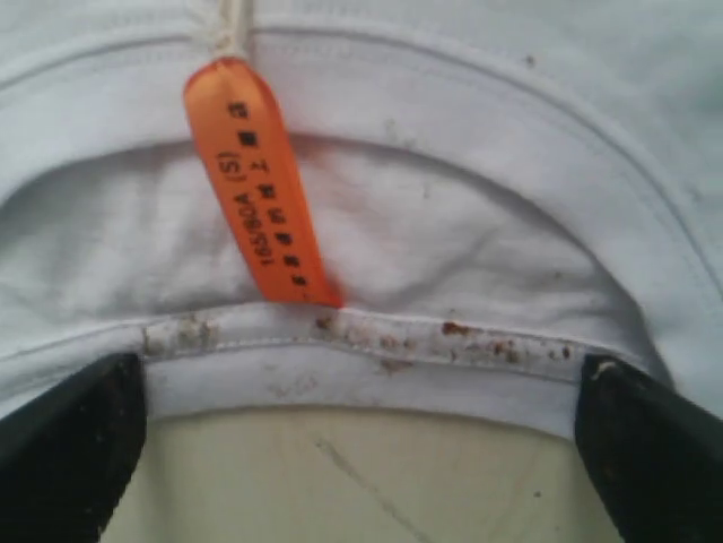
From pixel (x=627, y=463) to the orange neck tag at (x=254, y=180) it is 0.08 meters.
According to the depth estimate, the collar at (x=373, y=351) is 0.11 meters from the camera.
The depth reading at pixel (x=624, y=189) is 0.11 meters.
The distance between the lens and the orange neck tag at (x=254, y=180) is 0.10 meters.
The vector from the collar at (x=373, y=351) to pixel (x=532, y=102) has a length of 0.06 meters.
